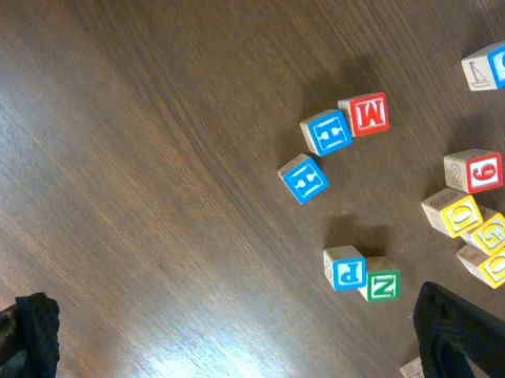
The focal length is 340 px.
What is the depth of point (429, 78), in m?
0.30
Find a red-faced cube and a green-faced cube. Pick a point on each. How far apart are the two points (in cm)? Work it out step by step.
Red-faced cube: pixel (473, 169), depth ≈ 28.8 cm
Green-faced cube: pixel (380, 290), depth ≈ 31.4 cm
Gap in the image plane ≈ 13.0 cm
Depth gap = 31.4 - 28.8 = 2.6 cm
Straight-line distance = √(gap in the image plane² + depth gap²) = √(13.0² + 2.6²) = 13.3 cm
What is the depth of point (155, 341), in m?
0.36
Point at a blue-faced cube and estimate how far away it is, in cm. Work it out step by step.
Pixel: (303, 177)
Edges: (291, 160), (316, 195)
Size in pixels = √((316 - 291)² + (195 - 160)²) = 43 px
Actual size ≈ 3.7 cm
Distance = focal length · actual size / size in pixels = 340 · 3.7 / 43 = 29.3 cm
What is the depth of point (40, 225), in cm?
33.1
